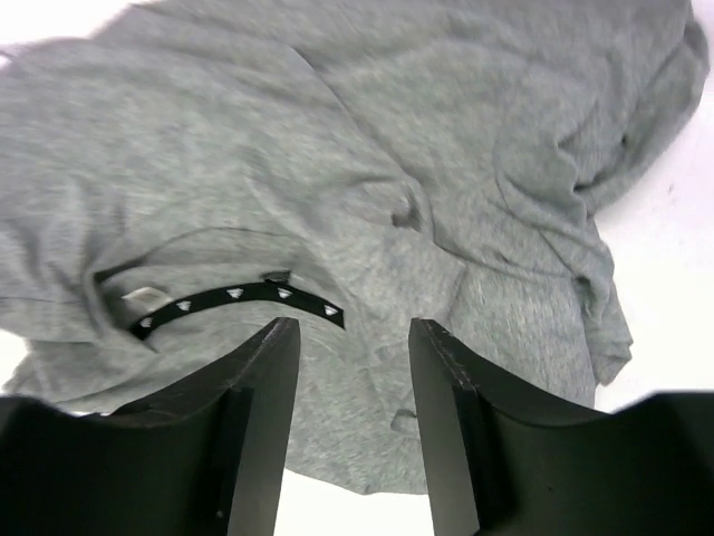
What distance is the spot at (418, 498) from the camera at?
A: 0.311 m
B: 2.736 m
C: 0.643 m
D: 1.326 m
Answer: A
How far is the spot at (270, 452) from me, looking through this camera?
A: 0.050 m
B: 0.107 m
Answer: B
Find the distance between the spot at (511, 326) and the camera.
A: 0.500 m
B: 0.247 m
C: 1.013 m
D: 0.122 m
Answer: B
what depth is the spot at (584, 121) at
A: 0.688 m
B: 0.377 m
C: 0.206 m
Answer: C
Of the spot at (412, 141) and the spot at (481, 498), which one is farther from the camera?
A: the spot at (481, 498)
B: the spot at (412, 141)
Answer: B
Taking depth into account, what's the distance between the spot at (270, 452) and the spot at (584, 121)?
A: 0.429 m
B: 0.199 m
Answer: B
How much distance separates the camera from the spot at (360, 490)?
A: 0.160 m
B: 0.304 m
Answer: B
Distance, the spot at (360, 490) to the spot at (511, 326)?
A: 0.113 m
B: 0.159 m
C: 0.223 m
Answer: B
